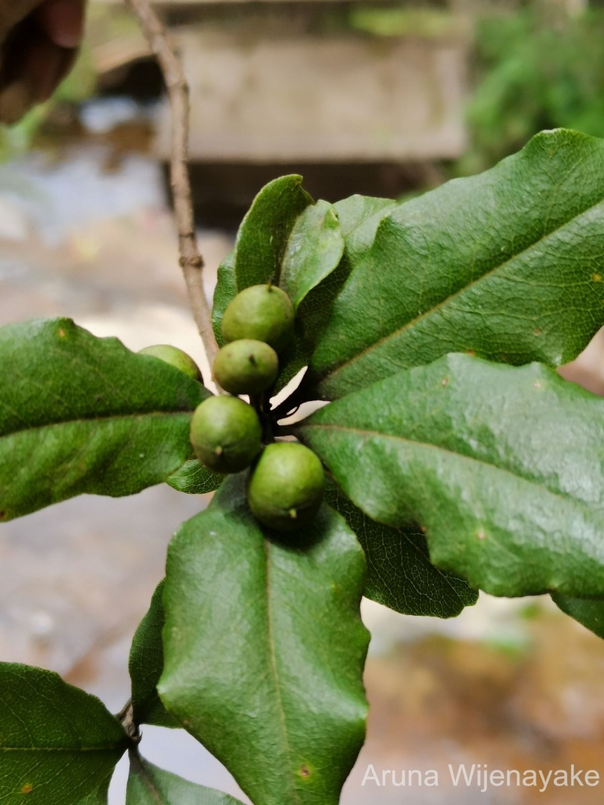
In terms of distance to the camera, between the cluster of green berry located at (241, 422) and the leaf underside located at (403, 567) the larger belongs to the leaf underside.
